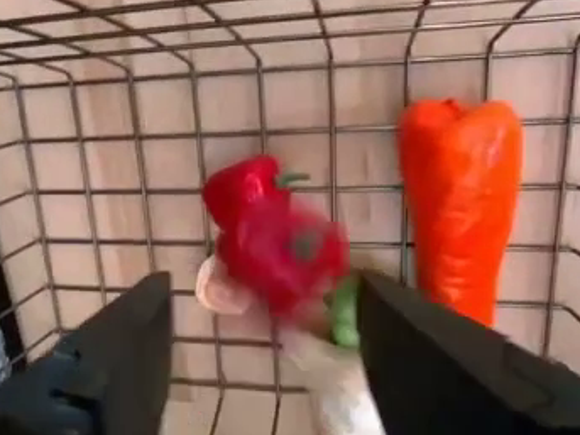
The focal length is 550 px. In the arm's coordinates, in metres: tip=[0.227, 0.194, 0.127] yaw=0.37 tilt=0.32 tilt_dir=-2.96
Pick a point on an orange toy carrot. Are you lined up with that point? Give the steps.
Orange toy carrot: at (460, 141)
Spot straight below the gripper: (339, 156)
Error right in the picture ~ 0.043 m
Error up in the picture ~ 0.015 m
Picture right, in the arm's axes = (cos(yaw), sin(yaw)) = (cos(0.37), sin(0.37)) = (0.932, 0.362)
Picture up, in the arm's axes = (-sin(yaw), cos(yaw)) = (-0.362, 0.932)
Move = error right * picture right + error up * picture up = 0.043 * (0.932, 0.362) + 0.015 * (-0.362, 0.932) = (0.035, 0.030) m
Goal = tip + move = (0.227, 0.194) + (0.035, 0.030) = (0.262, 0.224) m
Length of the move = sqrt(0.035**2 + 0.030**2) = 0.046 m
Lined up (within 0.02 m)? 0.046 >= 0.02, so no
